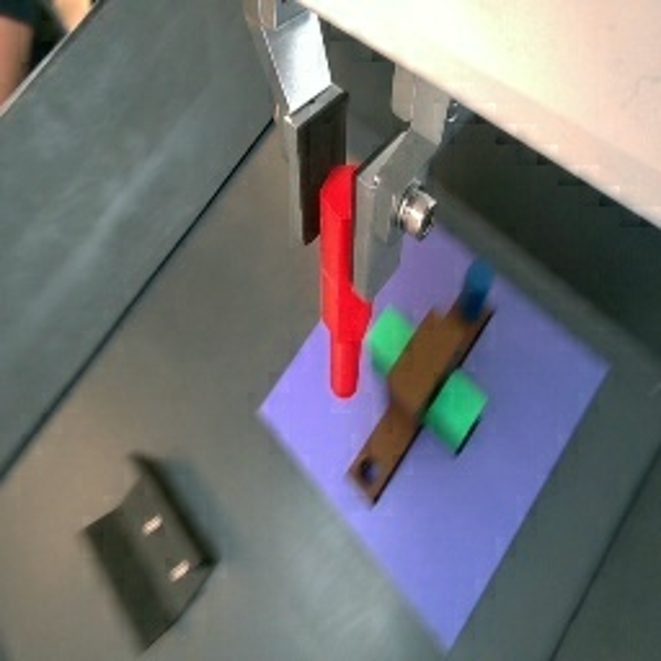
> Estimate how far the surface at [182, 298] lies from the surface at [127, 40] in the physical scene. [meters]
The 3D distance between the surface at [127, 40] and the surface at [182, 298] comes to 0.245 m.
> How much deeper does the surface at [135, 605] sit in the image than the surface at [551, 453]? [meters]
Measured from the camera, the surface at [135, 605] sits behind the surface at [551, 453] by 0.055 m.
> how about the surface at [182, 298], is it farther than 0.3 m from the camera
yes
> which one is more distant the surface at [646, 367] or the surface at [127, 40]
Of the surface at [646, 367] and the surface at [127, 40], the more distant from the viewpoint is the surface at [127, 40].
